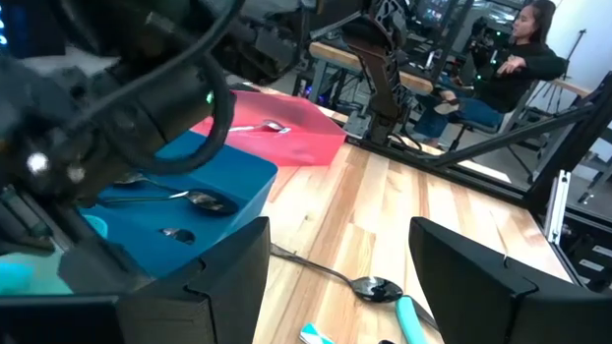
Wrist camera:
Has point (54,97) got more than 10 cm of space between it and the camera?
Yep.
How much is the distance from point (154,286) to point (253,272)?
2.7 cm.
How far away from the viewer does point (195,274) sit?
6.6 cm.
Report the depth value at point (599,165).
337.8 cm.
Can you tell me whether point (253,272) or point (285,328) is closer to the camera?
Point (253,272).
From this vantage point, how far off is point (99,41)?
16.5 cm.
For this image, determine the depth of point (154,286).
6.2 cm.
